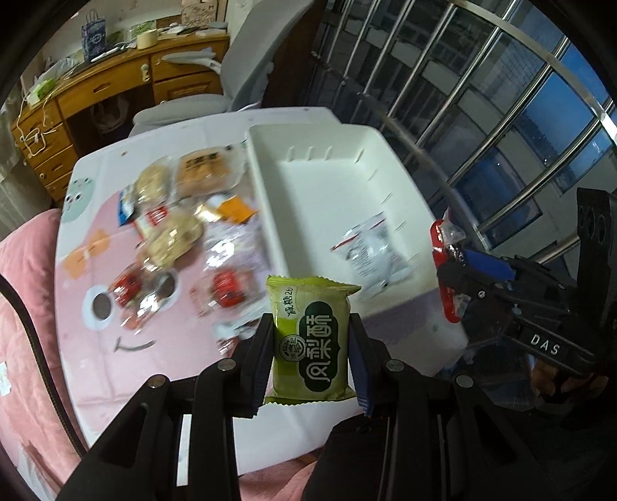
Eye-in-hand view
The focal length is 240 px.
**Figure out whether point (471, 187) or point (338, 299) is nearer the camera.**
point (338, 299)

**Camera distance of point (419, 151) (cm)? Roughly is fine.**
45

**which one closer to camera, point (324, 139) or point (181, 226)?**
point (181, 226)

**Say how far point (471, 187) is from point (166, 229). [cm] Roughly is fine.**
54

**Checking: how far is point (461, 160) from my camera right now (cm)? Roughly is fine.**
38

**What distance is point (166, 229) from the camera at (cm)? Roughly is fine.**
27

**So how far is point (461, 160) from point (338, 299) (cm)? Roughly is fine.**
46

